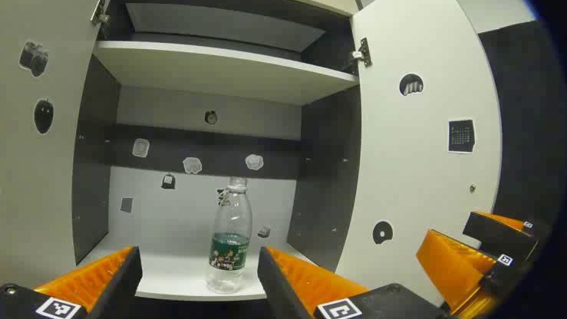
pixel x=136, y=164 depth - 19.8 inches.
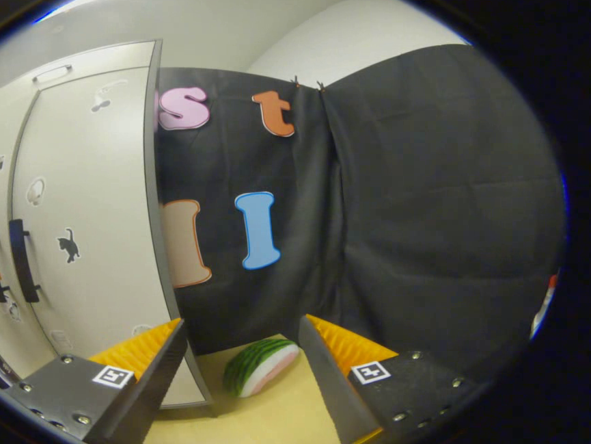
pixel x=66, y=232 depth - 7.2 inches.
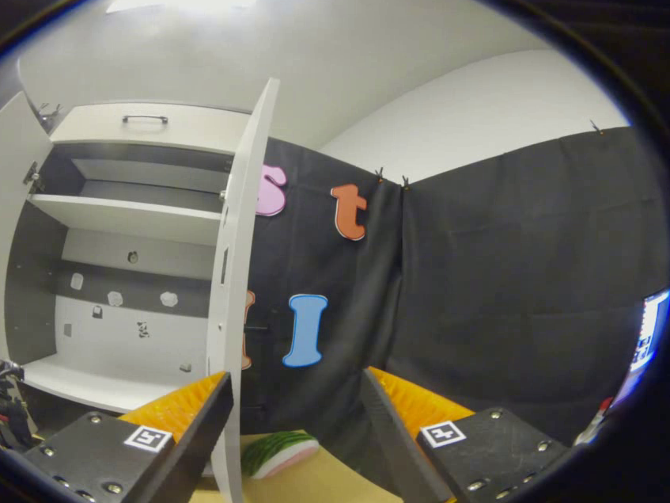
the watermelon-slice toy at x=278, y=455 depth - 23.7 inches.
